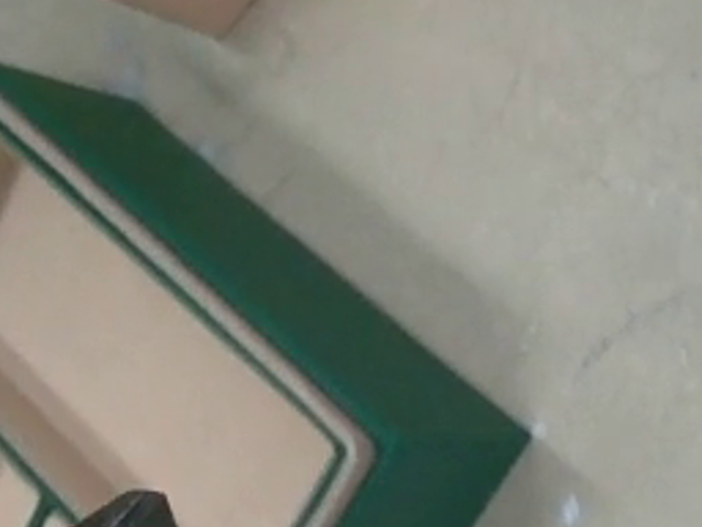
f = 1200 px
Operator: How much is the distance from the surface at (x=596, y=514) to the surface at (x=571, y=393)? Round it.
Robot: 3 cm.
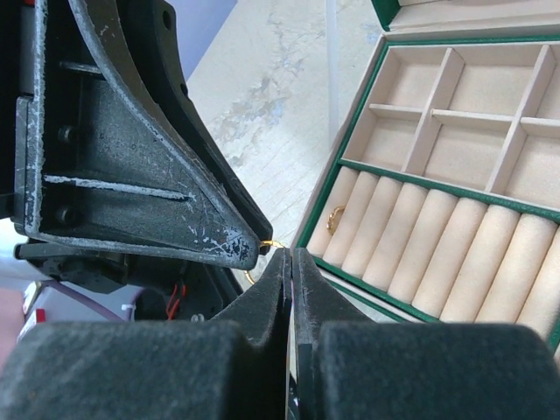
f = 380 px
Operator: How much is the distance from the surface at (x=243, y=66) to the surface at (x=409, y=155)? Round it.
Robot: 33 cm.
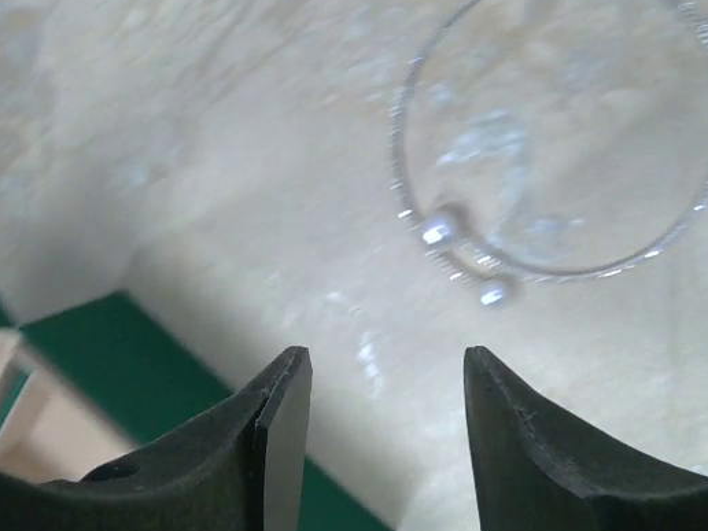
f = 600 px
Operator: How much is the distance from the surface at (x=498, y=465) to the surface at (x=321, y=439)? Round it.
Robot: 18 cm.
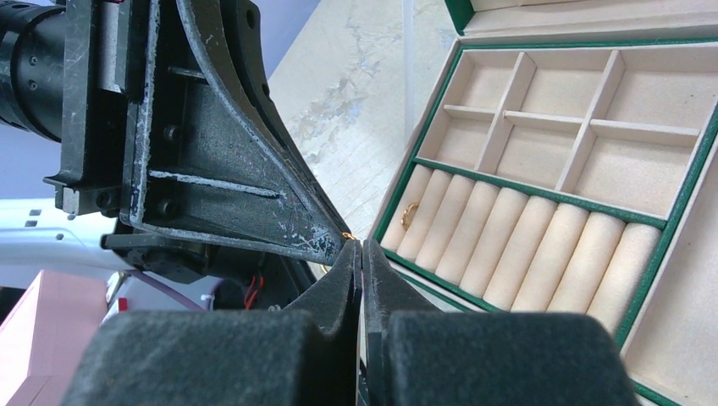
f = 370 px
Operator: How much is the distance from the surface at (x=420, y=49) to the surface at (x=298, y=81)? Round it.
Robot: 21 cm.
